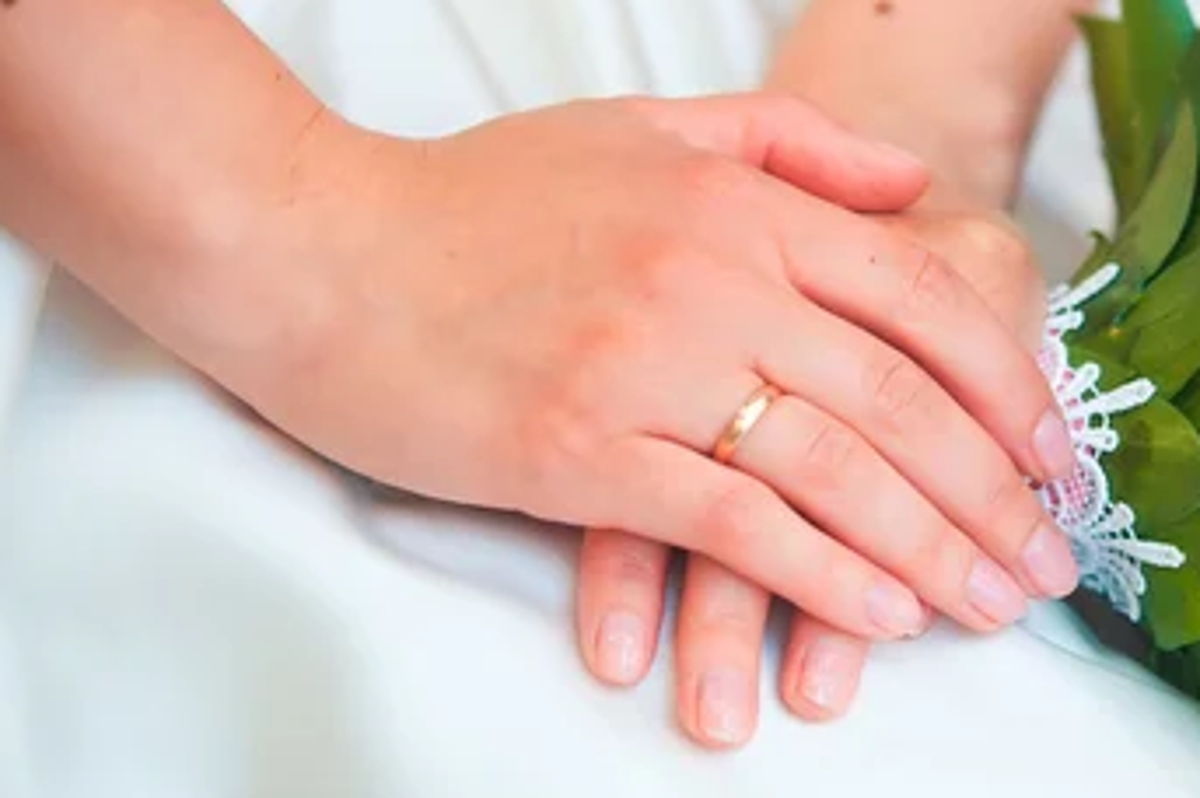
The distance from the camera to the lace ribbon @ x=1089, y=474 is 61.0 centimetres.
